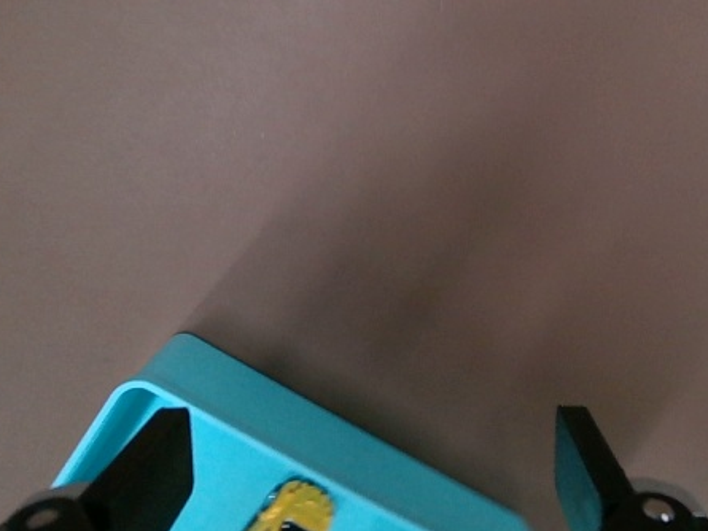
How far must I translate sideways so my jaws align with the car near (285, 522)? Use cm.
Left: 7.9cm

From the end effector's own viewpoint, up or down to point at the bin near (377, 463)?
Down

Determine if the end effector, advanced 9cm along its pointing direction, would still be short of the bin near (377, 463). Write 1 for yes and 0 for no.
1

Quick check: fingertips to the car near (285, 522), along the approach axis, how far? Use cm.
Around 24.2cm

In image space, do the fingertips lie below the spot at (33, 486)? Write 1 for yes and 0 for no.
0

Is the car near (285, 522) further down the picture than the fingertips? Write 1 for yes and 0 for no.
1

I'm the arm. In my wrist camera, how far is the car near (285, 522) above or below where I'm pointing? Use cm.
Down: 19.3cm

